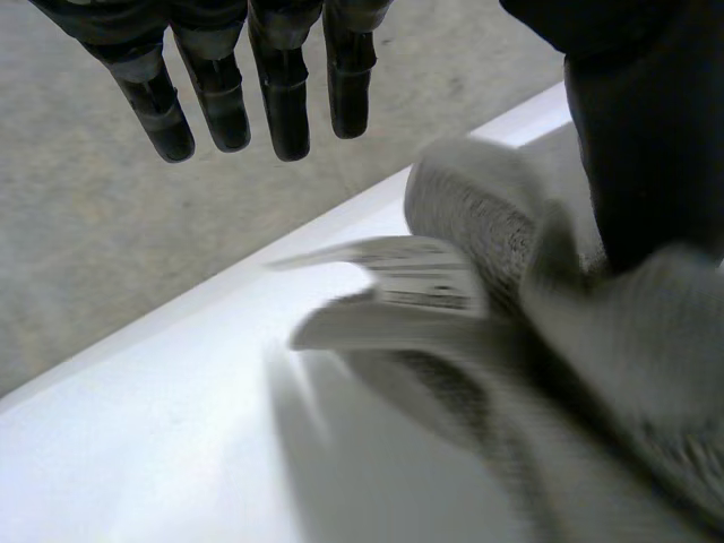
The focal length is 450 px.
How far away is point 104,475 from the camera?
0.755 feet

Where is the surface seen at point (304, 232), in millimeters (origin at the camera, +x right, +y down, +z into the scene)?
(-76, -56, 578)

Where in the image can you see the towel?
[485, 226]

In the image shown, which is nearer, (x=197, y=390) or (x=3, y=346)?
(x=197, y=390)

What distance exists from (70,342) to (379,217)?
0.449 m

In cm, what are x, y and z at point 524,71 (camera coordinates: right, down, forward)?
(25.1, -31.7, 68.7)

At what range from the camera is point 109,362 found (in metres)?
0.411

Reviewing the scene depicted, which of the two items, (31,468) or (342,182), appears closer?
(31,468)

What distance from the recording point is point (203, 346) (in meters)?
0.340

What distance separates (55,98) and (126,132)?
8.0cm

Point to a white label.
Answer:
(430, 289)

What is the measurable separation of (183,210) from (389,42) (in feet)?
1.203

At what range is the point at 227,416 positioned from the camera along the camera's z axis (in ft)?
0.739

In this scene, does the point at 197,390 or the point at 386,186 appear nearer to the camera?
the point at 197,390

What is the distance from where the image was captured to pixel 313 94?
0.604 m

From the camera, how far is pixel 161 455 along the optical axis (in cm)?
22.2

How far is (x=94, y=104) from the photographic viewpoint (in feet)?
1.744

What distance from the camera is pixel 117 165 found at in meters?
0.553

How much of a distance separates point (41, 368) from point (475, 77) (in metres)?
0.731
